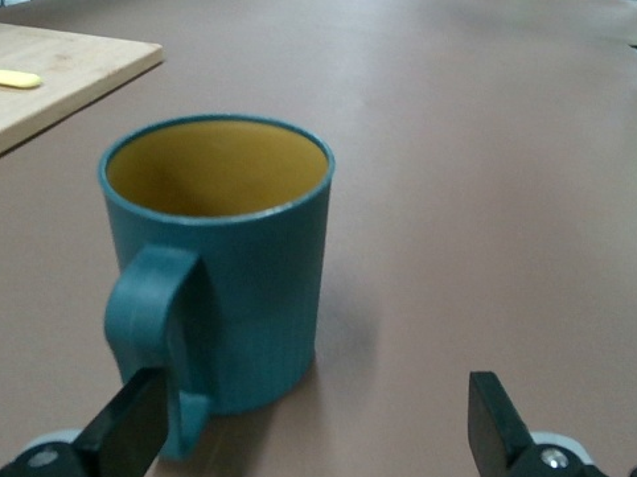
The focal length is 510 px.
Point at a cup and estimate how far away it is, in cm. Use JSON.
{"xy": [217, 198], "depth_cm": 22.4}
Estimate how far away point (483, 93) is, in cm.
56.0
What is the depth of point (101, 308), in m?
0.236
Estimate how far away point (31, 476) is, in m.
0.098
